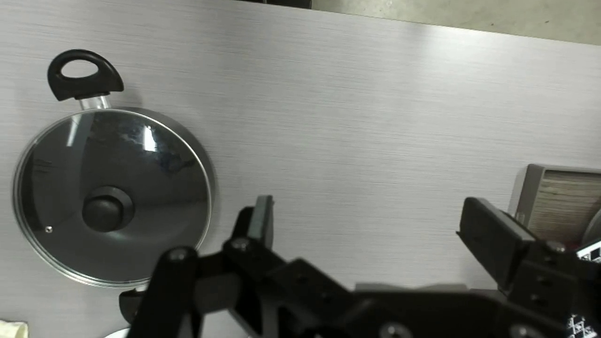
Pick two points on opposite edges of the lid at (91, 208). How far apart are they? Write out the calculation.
Real size ≈ 24.9 cm
Edge pixels: (34, 247), (188, 144)
Size in the image = √((188 − 34)² + (247 − 144)²) = 185 px
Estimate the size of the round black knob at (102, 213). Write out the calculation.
Real size ≈ 4.2 cm
Edge pixels: (102, 196), (102, 232)
Size in the image = 232 − 196 = 36 px
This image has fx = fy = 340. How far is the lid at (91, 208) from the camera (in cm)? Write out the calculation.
Distance = focal length × real size ÷ size in the image = 340 × 24.9 ÷ 185 = 45.8 cm
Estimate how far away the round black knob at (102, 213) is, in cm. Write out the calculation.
Distance = focal length × real size ÷ size in the image = 340 × 4.2 ÷ 36 = 39.7 cm
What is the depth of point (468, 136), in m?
0.61
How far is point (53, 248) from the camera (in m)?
0.46
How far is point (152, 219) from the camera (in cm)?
46.1
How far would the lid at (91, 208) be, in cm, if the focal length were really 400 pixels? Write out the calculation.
Distance = focal length × real size ÷ size in the image = 400 × 24.9 ÷ 185 = 53.8 cm
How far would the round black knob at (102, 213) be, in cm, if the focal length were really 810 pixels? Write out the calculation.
Distance = focal length × real size ÷ size in the image = 810 × 4.2 ÷ 36 = 94.5 cm
